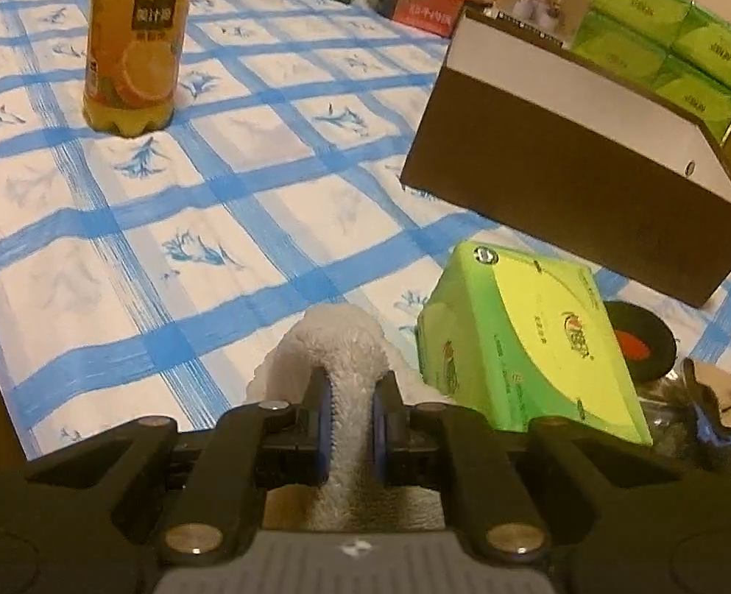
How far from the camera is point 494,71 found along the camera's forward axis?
622mm

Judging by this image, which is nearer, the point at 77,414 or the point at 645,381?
the point at 77,414

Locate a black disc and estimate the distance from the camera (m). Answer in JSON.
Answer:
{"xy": [640, 338], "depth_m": 0.381}

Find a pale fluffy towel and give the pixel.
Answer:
[330,356]

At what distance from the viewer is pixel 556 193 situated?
0.453 meters

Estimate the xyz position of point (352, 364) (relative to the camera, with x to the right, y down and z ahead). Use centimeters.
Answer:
(-0.3, 1.7, 13.6)

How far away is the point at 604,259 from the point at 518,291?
0.782 ft

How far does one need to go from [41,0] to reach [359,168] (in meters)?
0.526

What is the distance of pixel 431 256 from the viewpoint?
427mm

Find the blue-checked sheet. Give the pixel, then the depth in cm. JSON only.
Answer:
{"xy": [135, 216], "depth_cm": 36.6}

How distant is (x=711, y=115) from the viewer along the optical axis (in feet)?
2.099

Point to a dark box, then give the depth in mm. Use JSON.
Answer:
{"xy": [577, 150], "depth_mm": 420}

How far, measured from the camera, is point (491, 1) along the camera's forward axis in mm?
780

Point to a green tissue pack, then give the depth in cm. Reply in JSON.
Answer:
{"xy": [525, 349], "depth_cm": 26.7}

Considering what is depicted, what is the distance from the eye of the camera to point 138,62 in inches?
15.20

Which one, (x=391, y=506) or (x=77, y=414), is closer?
(x=391, y=506)

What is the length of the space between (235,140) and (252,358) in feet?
0.754

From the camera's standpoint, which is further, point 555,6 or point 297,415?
point 555,6

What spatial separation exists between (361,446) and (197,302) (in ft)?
0.757

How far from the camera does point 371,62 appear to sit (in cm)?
66.5

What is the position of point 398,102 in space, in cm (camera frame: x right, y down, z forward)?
(3.8, -22.1, 59.9)

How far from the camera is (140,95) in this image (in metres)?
0.410
